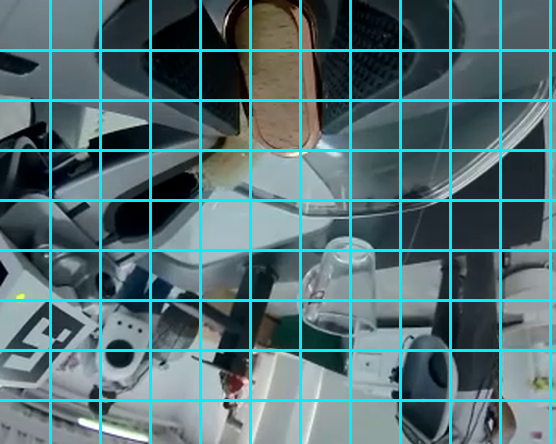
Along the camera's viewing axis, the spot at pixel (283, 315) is three hundred twenty-five centimetres out.
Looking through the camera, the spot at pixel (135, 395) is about three hundred fifty-three centimetres away.
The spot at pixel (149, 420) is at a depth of three hundred forty-three centimetres.
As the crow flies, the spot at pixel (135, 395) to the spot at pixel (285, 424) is two hundred ninety-eight centimetres.
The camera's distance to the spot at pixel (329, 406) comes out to two hundred fifty-nine centimetres.
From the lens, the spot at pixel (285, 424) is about two hundred seventy-seven centimetres away.
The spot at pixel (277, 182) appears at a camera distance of twenty-four centimetres.
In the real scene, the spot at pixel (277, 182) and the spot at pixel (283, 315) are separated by three hundred thirty-one centimetres, point to point.
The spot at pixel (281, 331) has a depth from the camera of three hundred thirteen centimetres.
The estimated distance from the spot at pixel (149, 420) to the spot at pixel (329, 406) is three hundred fifty-eight centimetres.
